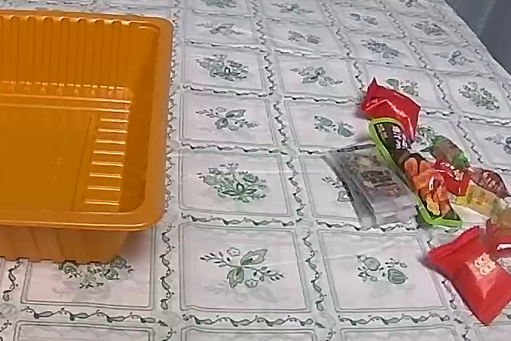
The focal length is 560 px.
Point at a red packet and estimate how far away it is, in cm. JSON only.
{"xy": [390, 105], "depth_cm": 52.9}
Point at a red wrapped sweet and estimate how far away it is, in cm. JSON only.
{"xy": [480, 275], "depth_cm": 38.3}
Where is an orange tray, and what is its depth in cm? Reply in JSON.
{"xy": [7, 126], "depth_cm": 43.2}
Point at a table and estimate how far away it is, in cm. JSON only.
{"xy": [259, 279], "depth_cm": 37.4}
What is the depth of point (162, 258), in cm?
37.0
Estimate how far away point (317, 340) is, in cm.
34.6
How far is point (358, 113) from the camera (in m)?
0.550
